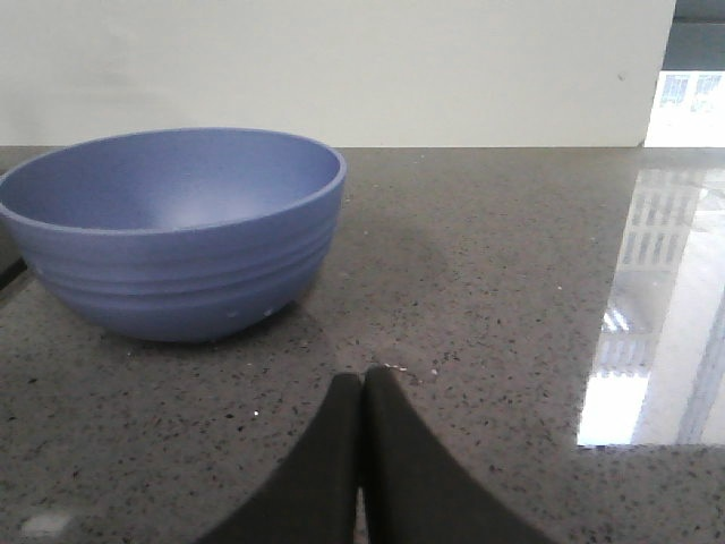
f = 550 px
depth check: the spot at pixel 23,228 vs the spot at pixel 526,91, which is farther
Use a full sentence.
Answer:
Between the spot at pixel 23,228 and the spot at pixel 526,91, the object deeper in the scene is the spot at pixel 526,91.
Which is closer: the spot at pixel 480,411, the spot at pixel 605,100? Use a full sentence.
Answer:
Looking at the spot at pixel 480,411 and the spot at pixel 605,100, what sits nearer the lens is the spot at pixel 480,411.
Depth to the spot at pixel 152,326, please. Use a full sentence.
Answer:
From the viewpoint of this photo, the spot at pixel 152,326 is 0.220 m away.
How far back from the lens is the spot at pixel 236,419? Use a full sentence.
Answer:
The camera sees the spot at pixel 236,419 at a depth of 0.214 m.
